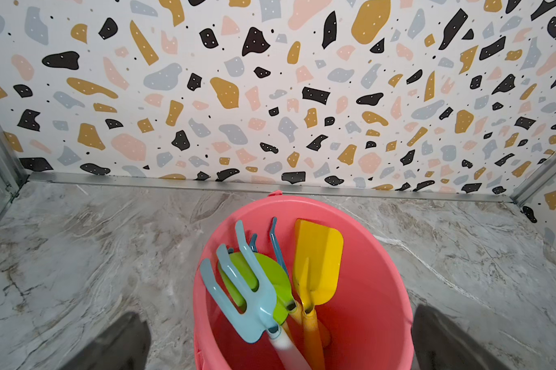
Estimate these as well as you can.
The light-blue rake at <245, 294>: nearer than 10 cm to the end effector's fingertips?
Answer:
no
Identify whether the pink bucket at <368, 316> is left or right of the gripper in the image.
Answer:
right
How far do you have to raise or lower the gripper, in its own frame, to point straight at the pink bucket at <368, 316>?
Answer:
down by 19.6 cm
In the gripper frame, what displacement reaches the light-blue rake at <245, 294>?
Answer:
left by 3.5 cm, then down by 13.6 cm, then forward by 12.5 cm
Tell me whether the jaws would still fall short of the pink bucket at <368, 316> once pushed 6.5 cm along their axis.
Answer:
yes
